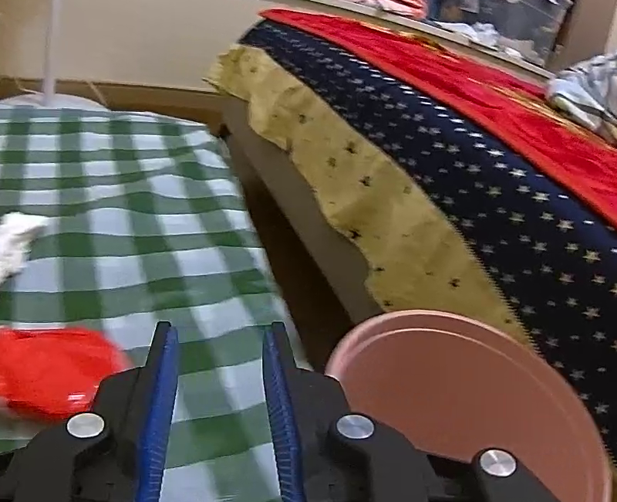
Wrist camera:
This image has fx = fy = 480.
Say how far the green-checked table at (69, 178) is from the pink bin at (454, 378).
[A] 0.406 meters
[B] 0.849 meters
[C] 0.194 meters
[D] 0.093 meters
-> A
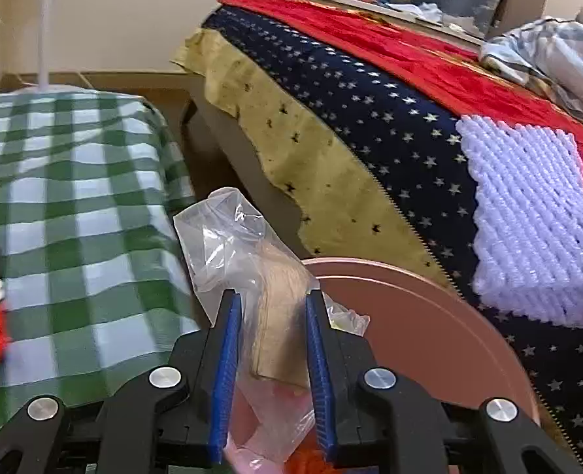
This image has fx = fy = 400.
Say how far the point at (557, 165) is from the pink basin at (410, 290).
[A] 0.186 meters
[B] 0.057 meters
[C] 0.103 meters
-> A
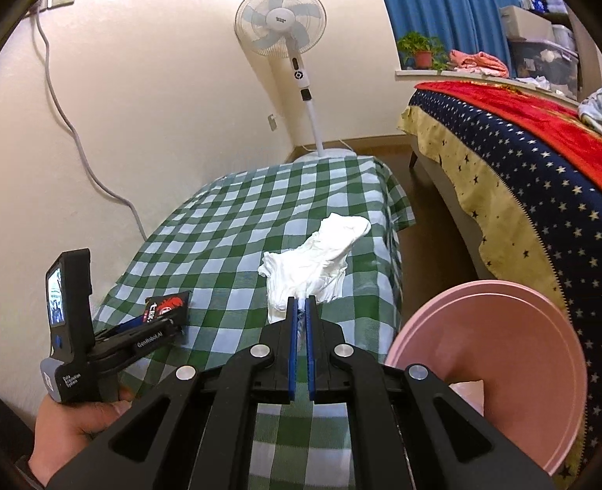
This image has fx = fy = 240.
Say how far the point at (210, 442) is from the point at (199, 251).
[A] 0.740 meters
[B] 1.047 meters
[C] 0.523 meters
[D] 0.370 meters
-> D
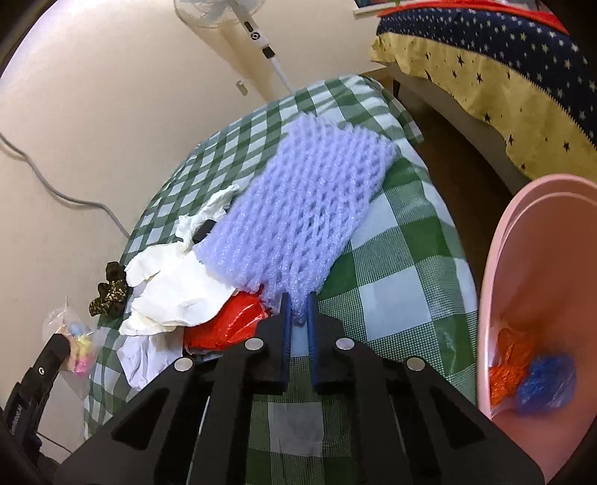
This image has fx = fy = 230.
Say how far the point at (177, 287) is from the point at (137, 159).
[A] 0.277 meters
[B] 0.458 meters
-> B
